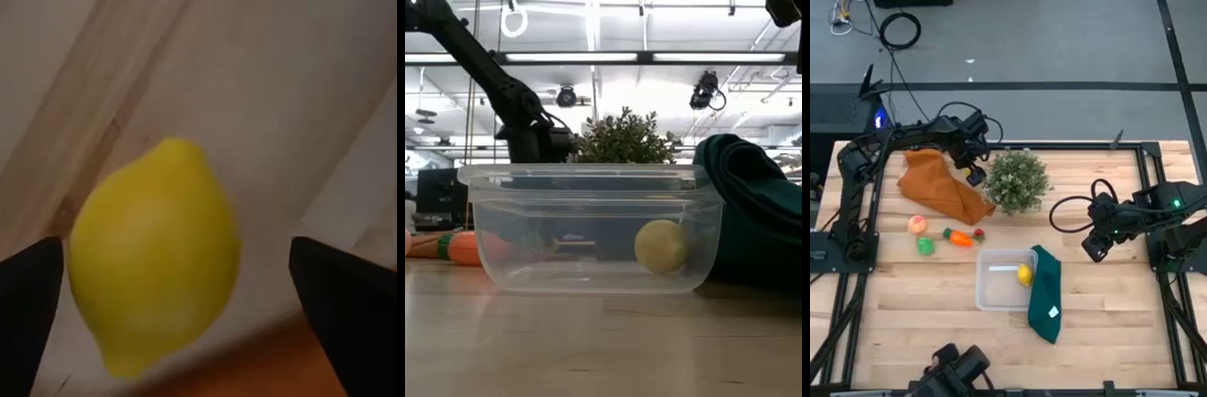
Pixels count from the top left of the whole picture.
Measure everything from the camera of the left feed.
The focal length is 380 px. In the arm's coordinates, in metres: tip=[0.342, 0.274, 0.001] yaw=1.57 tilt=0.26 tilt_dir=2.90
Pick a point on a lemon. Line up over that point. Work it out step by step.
Lemon: pixel (154, 252)
Where the gripper would land: (179, 256)
Error right in the image ≈ -0.009 m
Error up in the image ≈ 0.005 m
Image right, in the arm's axes = (cos(yaw), sin(yaw)) = (cos(1.57), sin(1.57)) = (0.001, 1.000)
Image up, in the arm's axes = (-sin(yaw), cos(yaw)) = (-1.000, 0.001)
Move = error right × image right + error up × image up = -0.009 × (0.001, 1.000) + 0.005 × (-1.000, 0.001) = (-0.005, -0.009) m
Target = tip + move = (0.342, 0.274) + (-0.005, -0.009) = (0.337, 0.265) m
Distance to move = √((-0.005)² + (-0.009)²) = 0.010 m
Lined up to begin with (within 0.02 m)? 0.010 < 0.02, so yes
